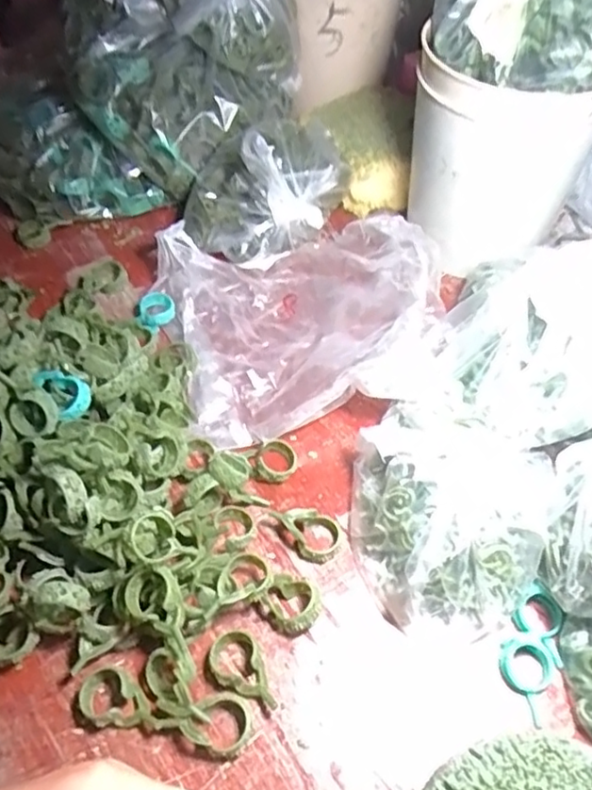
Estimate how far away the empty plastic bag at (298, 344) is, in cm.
38.4
